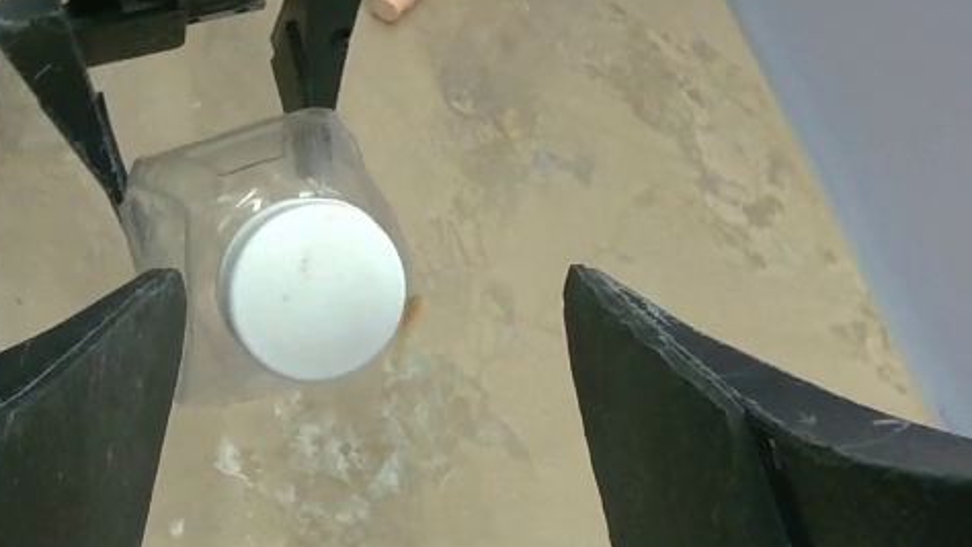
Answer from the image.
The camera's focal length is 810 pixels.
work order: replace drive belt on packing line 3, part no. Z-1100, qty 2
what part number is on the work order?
Z-1100
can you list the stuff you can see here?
a clear jar with a white lid, dark gripper jaws, some black hardware, a bit of a peach-coloured object and a stained tan surface.
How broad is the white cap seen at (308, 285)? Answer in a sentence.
I'd estimate 40 mm.
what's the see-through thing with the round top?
a clear plastic jar
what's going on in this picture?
a gripper's dark jaws are open over a stained tan surface, with a clear jar with a white lid near the left jaw and another black device behind it.
